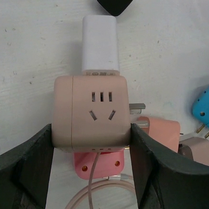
<question>Sideways distance, fingertips to the white plug at (100,44)? Report lengths in centimeters. Just the number. Use signs: + is left.</question>
<answer>-0.5</answer>
<question>Along the approach vector, what's the offset from the TCP to the white plug at (100,44)? Report lengths in centimeters. Just the number.</question>
<answer>5.3</answer>
<question>In a straight line, how far is the beige cube socket at (92,111) from the fingertips? Report lengths in centimeters. Just the number.</question>
<answer>2.1</answer>
